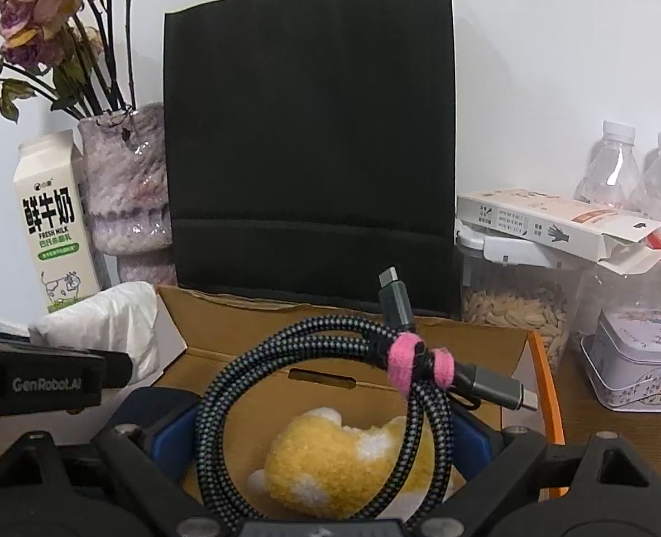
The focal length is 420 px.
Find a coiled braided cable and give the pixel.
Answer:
(231, 409)

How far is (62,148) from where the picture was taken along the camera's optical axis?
14.37 inches

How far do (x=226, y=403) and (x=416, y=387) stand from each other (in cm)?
5.9

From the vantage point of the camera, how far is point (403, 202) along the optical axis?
11.47 inches

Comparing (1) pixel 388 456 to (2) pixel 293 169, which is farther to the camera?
(2) pixel 293 169

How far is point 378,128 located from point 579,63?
22.5 centimetres

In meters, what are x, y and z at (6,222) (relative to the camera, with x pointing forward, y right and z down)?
(0.629, -0.633, -0.109)

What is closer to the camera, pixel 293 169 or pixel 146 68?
pixel 293 169

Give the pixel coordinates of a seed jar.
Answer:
(516, 307)

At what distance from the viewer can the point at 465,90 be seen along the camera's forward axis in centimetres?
35.4

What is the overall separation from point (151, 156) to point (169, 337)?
17.3 cm

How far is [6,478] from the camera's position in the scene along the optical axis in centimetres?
5.6

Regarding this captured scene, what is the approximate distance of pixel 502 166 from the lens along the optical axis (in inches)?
14.52

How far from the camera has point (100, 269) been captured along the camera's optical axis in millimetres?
418

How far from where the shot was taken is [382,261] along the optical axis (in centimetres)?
31.4

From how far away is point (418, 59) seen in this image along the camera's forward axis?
0.25m

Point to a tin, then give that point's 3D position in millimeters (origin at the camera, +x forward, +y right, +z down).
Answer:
(650, 358), at (246, 251, 63)

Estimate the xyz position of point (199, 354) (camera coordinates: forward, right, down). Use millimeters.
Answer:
(369, -124, 80)

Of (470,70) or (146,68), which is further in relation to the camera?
(146,68)

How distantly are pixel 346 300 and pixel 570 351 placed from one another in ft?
0.75

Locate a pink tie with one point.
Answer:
(404, 358)
